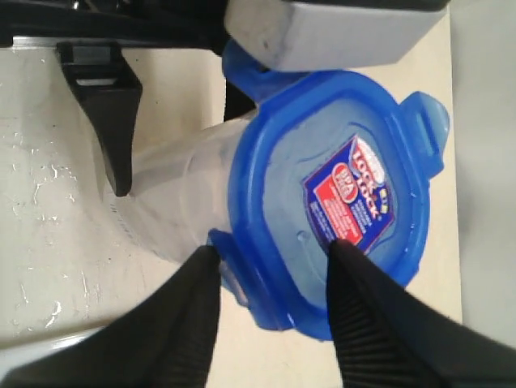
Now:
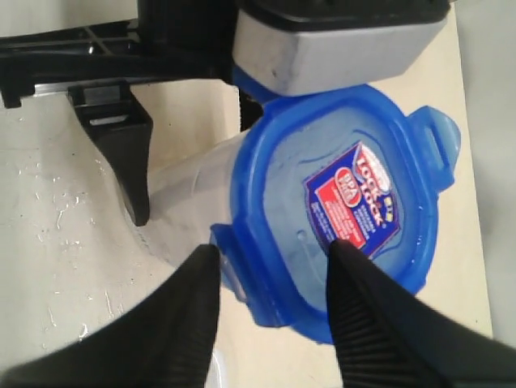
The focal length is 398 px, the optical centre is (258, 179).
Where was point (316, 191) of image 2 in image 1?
moved
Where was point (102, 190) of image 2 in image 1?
[83, 165]
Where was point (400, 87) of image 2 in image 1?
[393, 80]
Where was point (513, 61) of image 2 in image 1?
[502, 64]
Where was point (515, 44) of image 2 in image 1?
[505, 47]
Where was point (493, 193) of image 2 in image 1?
[473, 193]
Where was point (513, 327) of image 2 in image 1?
[483, 325]
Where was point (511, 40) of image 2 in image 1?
[501, 44]
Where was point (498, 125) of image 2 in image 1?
[482, 126]
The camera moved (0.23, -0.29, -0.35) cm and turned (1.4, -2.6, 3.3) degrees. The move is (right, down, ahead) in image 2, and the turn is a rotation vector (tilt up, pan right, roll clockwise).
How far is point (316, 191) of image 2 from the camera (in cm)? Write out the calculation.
Same point in image 1: it moved, so can't triangulate
Estimated depth ≈ 12.3 cm
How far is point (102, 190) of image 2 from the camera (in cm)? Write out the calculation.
Same point in image 1: (83, 165)
Lens distortion: small
Corrected for the turn = (83, 165) rotated by (-1.4, 2.6, -3.3) degrees = (104, 184)
Parallax in y = 184 - 190 = -6 px, too small to triangulate
Estimated depth ≈ 22.7 cm
